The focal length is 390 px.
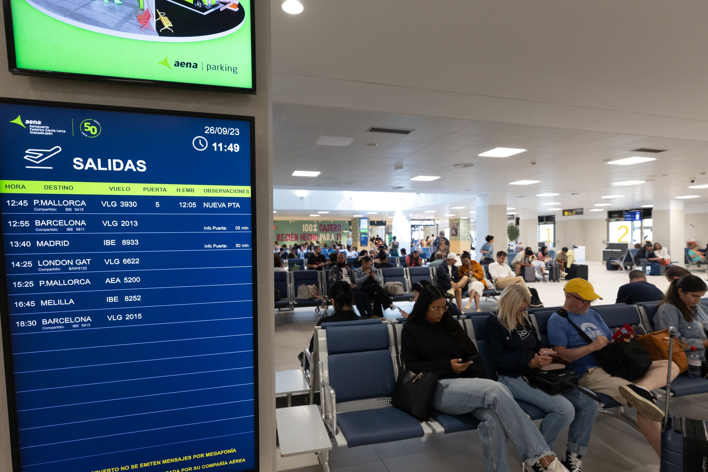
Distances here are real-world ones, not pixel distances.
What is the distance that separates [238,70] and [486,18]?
237 centimetres

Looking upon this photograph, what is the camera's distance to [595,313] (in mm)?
3407

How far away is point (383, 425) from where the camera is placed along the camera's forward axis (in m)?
2.49

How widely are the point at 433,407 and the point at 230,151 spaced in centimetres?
222

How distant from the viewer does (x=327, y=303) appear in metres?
7.93

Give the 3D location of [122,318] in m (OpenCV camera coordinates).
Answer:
(-0.85, 0.30, 1.44)

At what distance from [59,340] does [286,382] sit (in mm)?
2064

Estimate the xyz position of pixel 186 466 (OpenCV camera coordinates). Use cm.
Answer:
(-65, 91, 152)

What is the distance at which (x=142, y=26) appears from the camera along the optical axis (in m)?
1.43

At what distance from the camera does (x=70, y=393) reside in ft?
4.57

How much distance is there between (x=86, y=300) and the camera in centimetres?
140

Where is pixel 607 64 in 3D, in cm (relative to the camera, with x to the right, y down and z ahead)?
(253, -171, 386)

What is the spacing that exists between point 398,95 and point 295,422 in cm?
378

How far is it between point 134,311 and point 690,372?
4.34 m

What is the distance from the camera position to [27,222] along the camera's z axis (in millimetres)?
1343

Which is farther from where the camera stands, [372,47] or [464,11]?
[372,47]

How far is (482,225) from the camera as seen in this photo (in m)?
15.7

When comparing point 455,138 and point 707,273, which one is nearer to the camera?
point 455,138

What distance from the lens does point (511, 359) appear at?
2.96m

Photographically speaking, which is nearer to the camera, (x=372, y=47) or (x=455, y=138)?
(x=372, y=47)

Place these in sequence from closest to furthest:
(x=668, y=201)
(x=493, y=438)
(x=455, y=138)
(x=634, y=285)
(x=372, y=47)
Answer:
(x=493, y=438), (x=372, y=47), (x=634, y=285), (x=455, y=138), (x=668, y=201)

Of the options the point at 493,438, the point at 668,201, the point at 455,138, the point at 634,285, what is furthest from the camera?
the point at 668,201

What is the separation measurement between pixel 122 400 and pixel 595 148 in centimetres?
870
